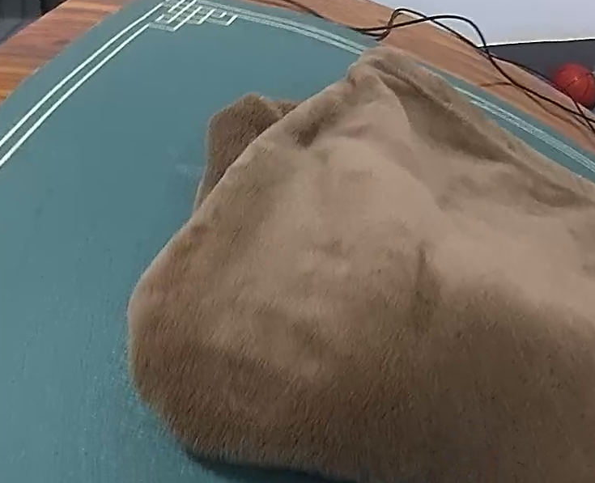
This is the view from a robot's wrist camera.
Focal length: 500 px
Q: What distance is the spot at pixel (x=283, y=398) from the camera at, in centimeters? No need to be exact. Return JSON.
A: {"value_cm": 15}
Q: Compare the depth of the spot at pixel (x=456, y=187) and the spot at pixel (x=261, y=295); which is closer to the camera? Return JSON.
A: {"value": "spot at pixel (x=261, y=295)"}
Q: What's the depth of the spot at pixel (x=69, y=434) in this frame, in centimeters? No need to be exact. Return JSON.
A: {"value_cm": 16}
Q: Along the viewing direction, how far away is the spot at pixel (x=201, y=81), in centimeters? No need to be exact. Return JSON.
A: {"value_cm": 34}
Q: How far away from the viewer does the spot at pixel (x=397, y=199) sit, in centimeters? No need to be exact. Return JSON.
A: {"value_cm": 21}
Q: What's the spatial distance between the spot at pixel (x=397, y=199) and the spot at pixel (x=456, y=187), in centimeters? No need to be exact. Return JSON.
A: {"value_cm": 10}
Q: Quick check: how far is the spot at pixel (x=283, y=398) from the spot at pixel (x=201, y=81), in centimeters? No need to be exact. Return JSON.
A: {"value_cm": 26}
